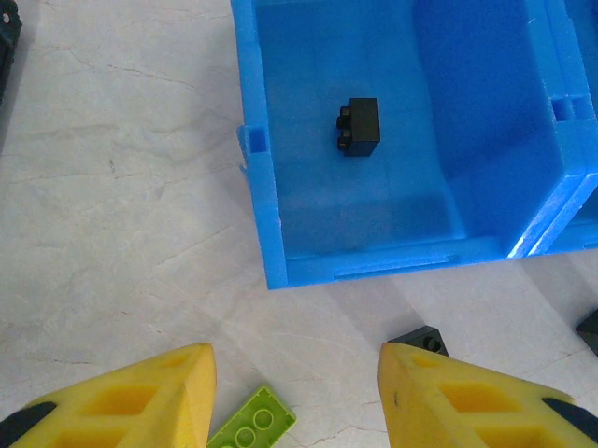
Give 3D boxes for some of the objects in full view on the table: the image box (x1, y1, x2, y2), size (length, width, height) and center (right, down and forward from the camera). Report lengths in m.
black plastic part: [336, 98, 380, 157], [0.034, 0.026, 0.035], [0.040, -0.066, 0.265] m

